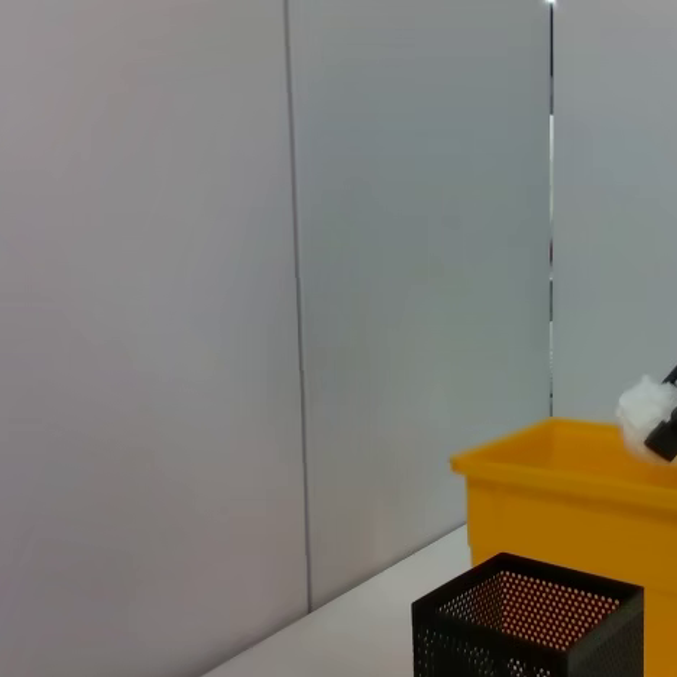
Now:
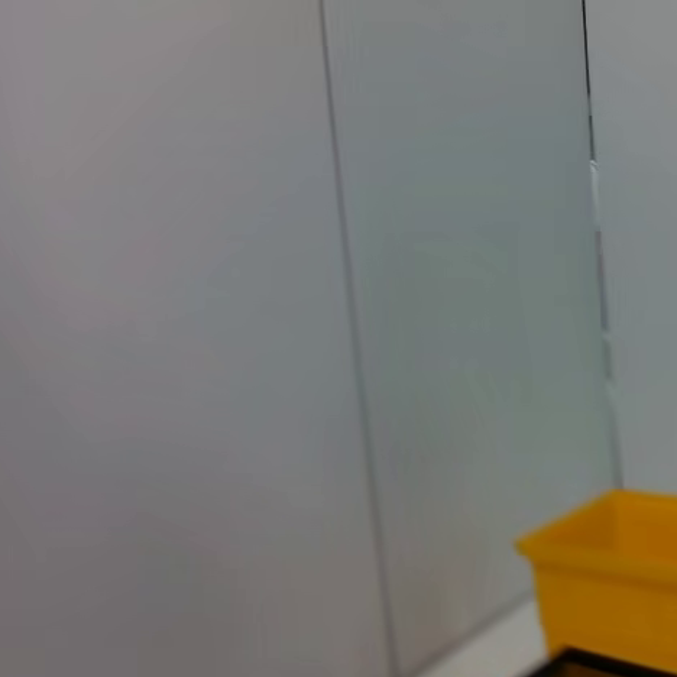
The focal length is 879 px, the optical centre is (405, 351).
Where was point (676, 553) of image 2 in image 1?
[612, 482]
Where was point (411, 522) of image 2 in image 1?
[339, 440]
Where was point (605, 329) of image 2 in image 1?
[549, 265]
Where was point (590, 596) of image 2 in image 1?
[525, 515]
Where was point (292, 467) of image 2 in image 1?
[214, 365]
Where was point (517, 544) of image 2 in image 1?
[451, 460]
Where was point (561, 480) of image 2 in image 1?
[495, 415]
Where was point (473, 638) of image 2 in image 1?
[395, 566]
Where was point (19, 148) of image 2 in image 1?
out of view
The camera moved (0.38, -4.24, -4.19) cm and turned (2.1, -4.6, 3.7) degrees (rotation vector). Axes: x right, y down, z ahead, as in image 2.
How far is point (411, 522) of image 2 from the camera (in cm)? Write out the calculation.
Same point in image 1: (339, 440)
Lens distortion: small
Corrected for the turn = (339, 440) rotated by (-2.1, 4.6, -3.7) degrees = (416, 474)
Shift in y = 474 - 522 = -48 px
Pixels from centre = 474 - 351 = 123 px
Depth = (focal length * move down - pixels from centre * move ahead) / shift = (879 * (-4.24) - 123 * (-4.19)) / (-48) = (-3726.96 - (-515.37)) / (-48) = -3211.59 / (-48) = 66.9 cm
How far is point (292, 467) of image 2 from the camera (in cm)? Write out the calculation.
Same point in image 1: (214, 365)
Lens distortion: small
Corrected for the turn = (214, 365) rotated by (-2.1, 4.6, -3.7) degrees = (289, 407)
Shift in y = 407 - 467 = -60 px
Pixels from centre = 407 - 351 = 56 px
Depth = (focal length * move down - pixels from centre * move ahead) / shift = (879 * (-4.24) - 56 * (-4.19)) / (-60) = (-3726.96 - (-234.64)) / (-60) = -3492.32 / (-60) = 58.2 cm
